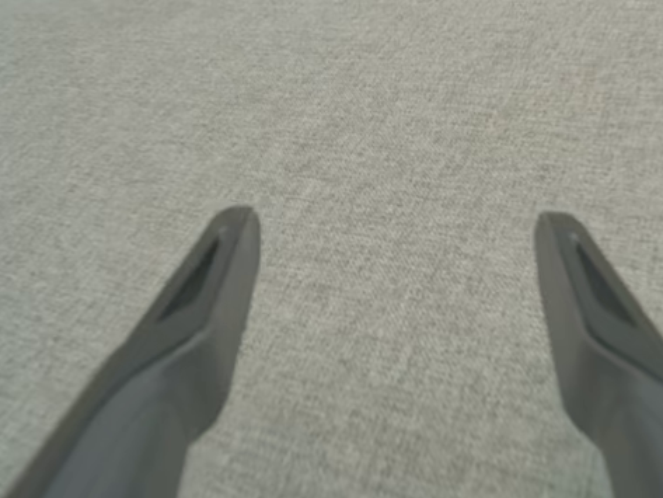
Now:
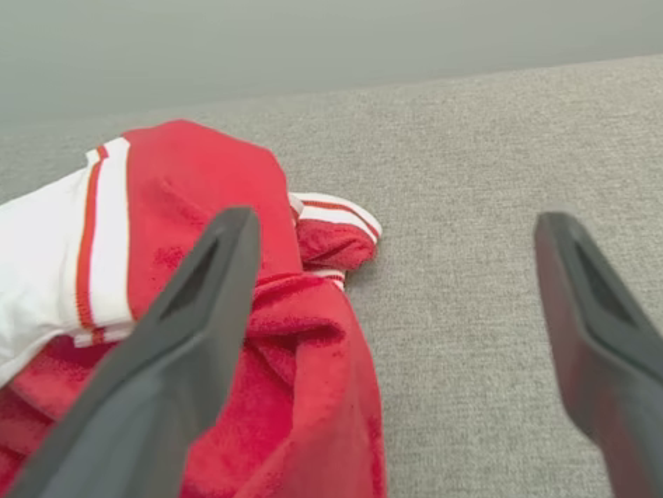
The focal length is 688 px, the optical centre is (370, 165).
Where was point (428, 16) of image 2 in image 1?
out of view
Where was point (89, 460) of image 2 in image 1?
on the gripper
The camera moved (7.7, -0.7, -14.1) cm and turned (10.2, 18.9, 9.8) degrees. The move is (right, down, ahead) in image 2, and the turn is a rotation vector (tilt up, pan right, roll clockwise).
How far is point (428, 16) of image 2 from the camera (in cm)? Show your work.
In image 1: out of view, so can't triangulate
Estimated depth ≈ 64.2 cm
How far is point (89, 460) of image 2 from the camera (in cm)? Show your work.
In image 1: it moves with the camera, so can't triangulate
Estimated depth ≈ 6.5 cm
